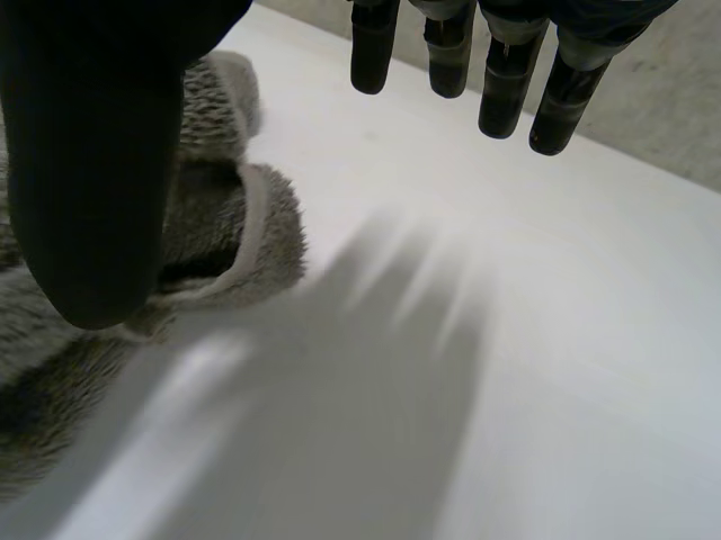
The distance from the camera to pixel [604, 151] comes out to 23.5in.
Looking at pixel [265, 52] and pixel [649, 412], the camera sits closer to pixel [649, 412].
Taking depth into account, pixel [709, 210] and pixel [649, 412] are 17.0in apart.
